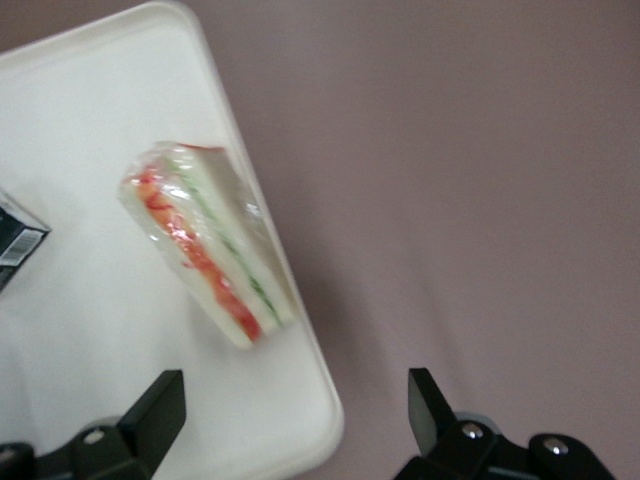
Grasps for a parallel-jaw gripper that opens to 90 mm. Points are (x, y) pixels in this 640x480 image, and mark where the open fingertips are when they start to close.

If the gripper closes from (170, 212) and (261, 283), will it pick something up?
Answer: No

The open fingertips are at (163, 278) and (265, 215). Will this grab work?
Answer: Yes

